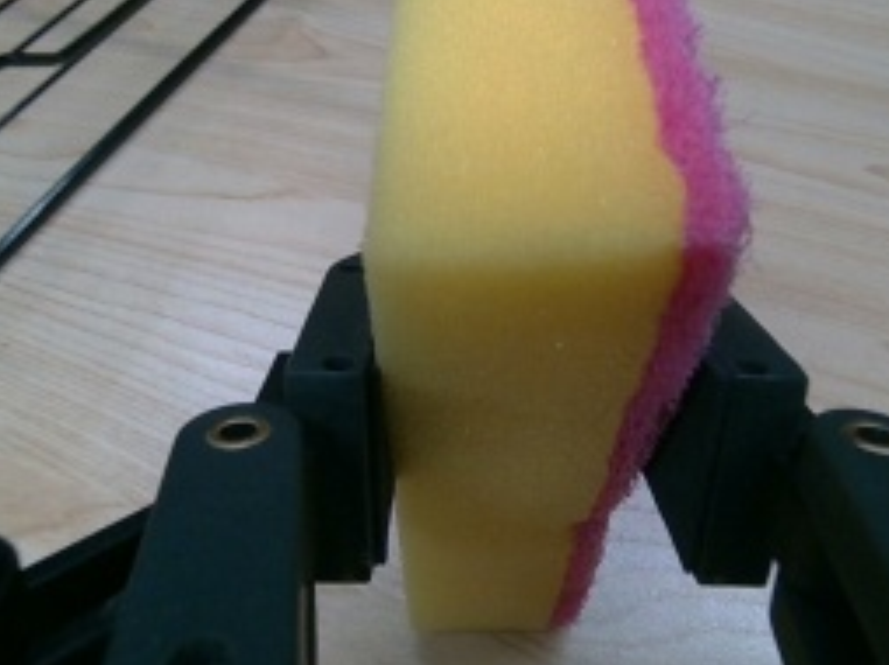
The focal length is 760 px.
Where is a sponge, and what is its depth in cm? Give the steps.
Position in the image: (558, 232)
Endpoints: (365, 248), (740, 248)
Size in pixels = 740 - 365 = 375 px
Physical size ~ 3.1 cm
Distance from the camera = focal length * physical size / size in pixels = 760 * 3.1 / 375 = 6.3 cm
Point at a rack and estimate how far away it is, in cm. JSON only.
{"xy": [1, 22], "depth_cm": 27.4}
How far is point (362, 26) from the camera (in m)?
0.267
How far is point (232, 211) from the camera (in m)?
0.215
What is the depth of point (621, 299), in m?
0.065
